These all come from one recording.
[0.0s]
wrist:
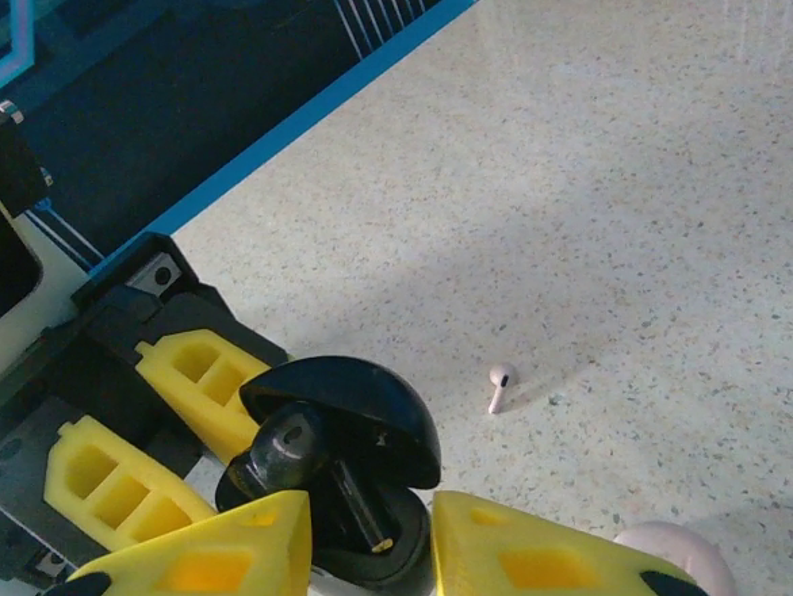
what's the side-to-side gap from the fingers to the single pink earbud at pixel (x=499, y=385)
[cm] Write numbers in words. eight centimetres to the right
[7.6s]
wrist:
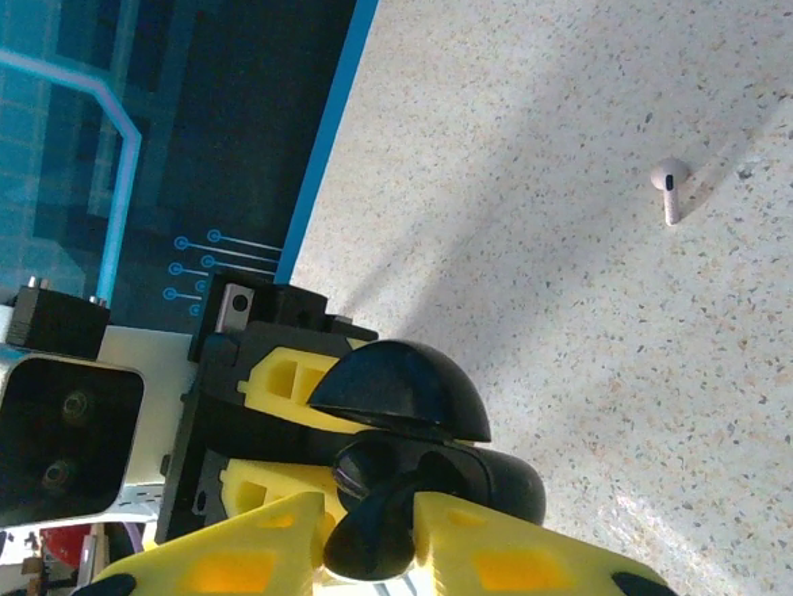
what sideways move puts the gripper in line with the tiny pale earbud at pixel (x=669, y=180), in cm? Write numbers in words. fifteen centimetres to the right
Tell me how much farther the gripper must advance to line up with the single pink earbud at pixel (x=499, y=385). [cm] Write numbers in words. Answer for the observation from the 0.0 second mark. twenty centimetres
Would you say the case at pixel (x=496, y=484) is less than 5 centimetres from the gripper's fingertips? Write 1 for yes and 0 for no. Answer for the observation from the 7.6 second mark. 1
